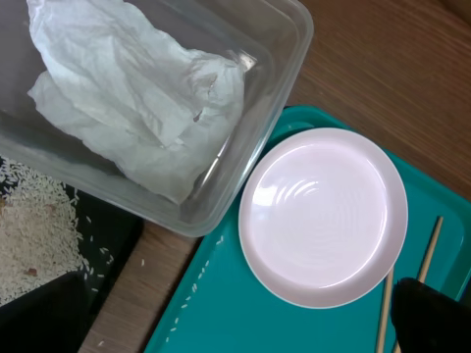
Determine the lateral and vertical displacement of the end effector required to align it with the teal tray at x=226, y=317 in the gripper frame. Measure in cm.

Shift 1.6 cm left and 20.7 cm down.

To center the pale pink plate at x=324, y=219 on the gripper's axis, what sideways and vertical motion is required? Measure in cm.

It's 9.0 cm right and 12.1 cm down.

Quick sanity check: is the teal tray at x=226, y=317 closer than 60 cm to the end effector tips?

Yes

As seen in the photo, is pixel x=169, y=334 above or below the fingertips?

In the photo, pixel x=169, y=334 is below the fingertips.

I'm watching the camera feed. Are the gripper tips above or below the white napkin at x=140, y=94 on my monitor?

The gripper tips appear below the white napkin at x=140, y=94 in the image.

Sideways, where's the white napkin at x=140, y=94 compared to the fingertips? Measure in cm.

Probably 7.9 cm left.

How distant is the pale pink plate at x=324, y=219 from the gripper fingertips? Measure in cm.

Estimated at 26.8 cm.

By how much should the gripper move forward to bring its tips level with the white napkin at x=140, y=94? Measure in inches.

Something like 7.1 in.

